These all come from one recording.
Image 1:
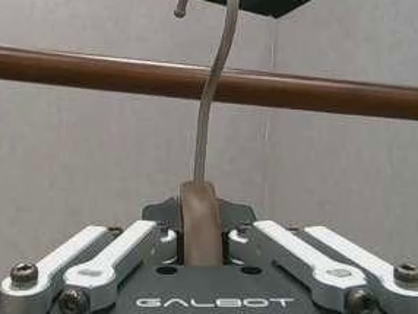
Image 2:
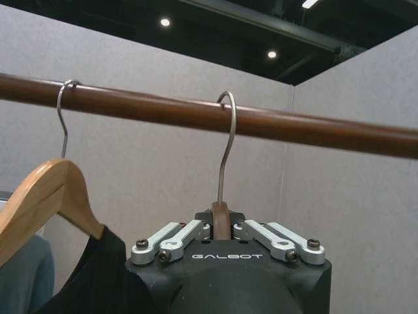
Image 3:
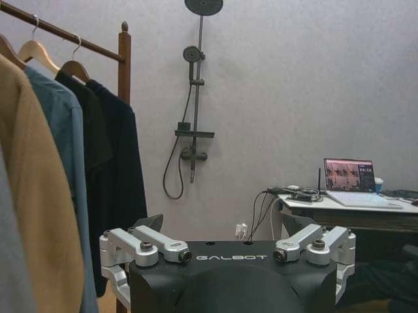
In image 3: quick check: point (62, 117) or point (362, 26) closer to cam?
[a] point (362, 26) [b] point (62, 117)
[b] point (62, 117)
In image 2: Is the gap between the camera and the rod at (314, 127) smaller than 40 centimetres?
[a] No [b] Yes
[b] Yes
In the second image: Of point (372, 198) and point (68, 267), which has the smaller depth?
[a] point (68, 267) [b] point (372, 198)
[b] point (372, 198)
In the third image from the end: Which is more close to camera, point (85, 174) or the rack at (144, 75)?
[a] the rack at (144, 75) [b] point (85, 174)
[a] the rack at (144, 75)
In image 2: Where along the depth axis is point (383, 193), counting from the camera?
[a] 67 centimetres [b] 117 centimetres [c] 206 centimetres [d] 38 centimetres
[b] 117 centimetres
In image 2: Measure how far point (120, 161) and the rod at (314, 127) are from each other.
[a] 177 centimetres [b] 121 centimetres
[a] 177 centimetres
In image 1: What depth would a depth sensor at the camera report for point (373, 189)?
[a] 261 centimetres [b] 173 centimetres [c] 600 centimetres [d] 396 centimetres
[b] 173 centimetres
